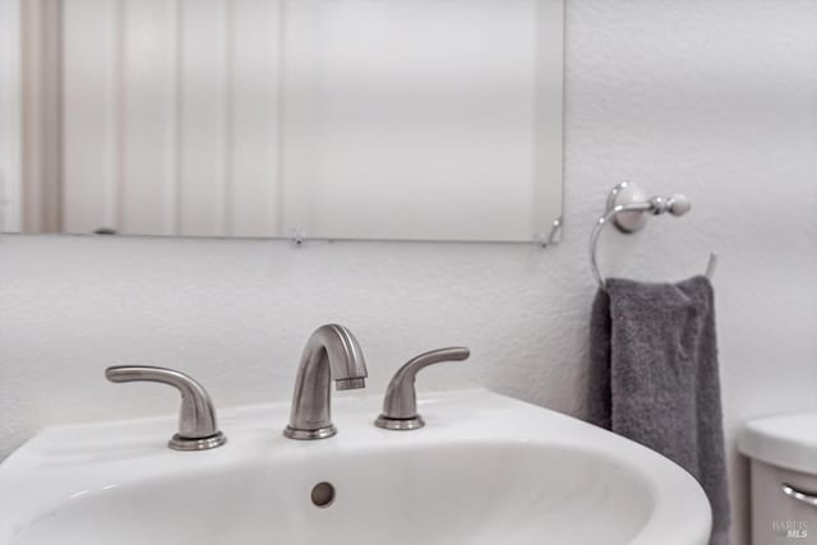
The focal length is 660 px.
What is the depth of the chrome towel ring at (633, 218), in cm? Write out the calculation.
Edges: (588, 255), (717, 255)
Actual size ≈ 20.1 cm
Size in pixels = 717 - 588 = 129 px
Distance = focal length * actual size / size in pixels = 660 * 20.1 / 129 = 102.8 cm
